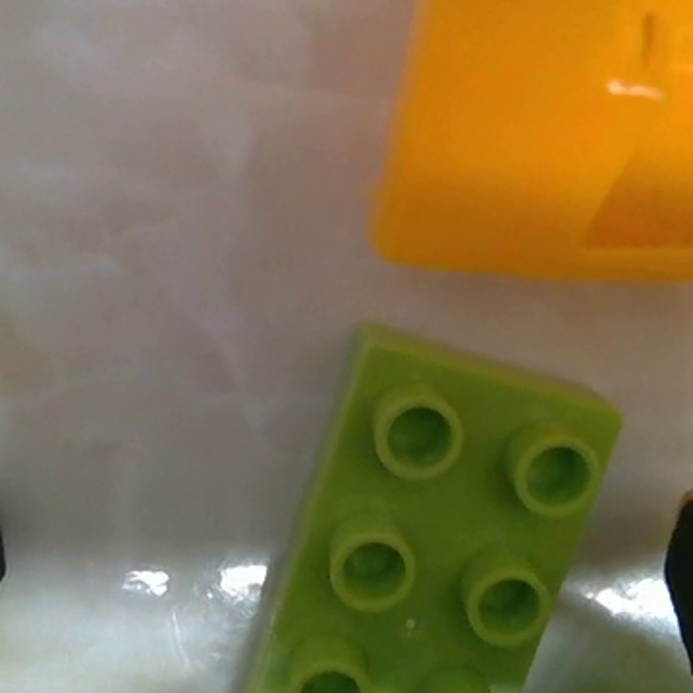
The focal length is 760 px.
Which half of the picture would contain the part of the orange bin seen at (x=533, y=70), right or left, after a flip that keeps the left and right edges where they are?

Right.

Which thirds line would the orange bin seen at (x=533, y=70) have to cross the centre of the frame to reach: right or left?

Left.

